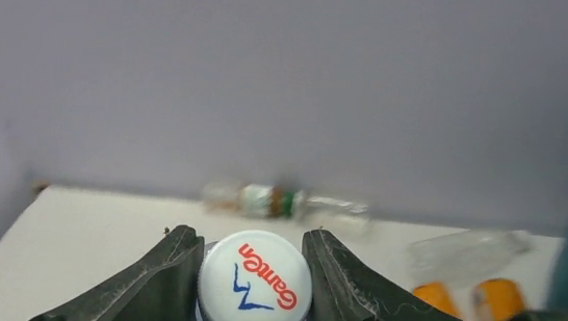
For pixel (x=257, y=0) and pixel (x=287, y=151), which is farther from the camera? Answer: pixel (x=287, y=151)
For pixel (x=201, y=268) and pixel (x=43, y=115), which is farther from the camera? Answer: pixel (x=43, y=115)
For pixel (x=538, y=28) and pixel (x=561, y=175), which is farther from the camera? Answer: pixel (x=561, y=175)
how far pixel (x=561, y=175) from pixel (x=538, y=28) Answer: 248 millimeters
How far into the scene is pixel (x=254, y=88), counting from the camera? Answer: 700 millimeters
